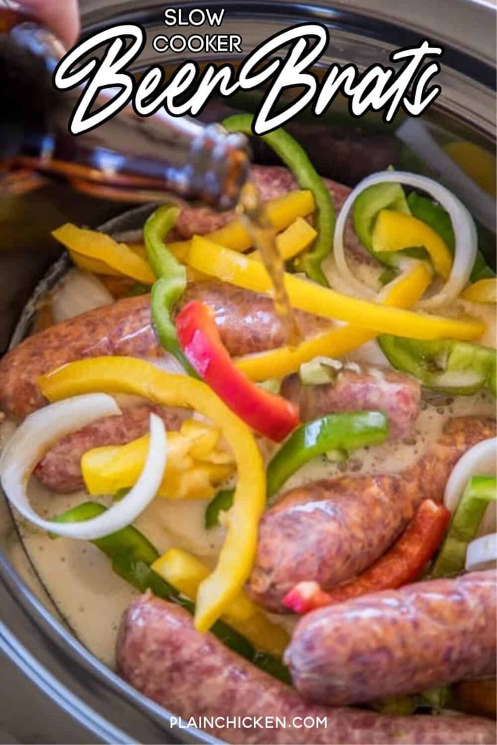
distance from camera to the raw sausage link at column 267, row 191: 52.5 centimetres.
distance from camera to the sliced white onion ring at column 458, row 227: 51.8 centimetres.
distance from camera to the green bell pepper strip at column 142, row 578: 45.8 centimetres.
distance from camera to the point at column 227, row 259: 49.7 centimetres.
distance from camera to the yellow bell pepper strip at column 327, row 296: 48.4 centimetres.
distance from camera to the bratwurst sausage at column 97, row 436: 46.8 centimetres.
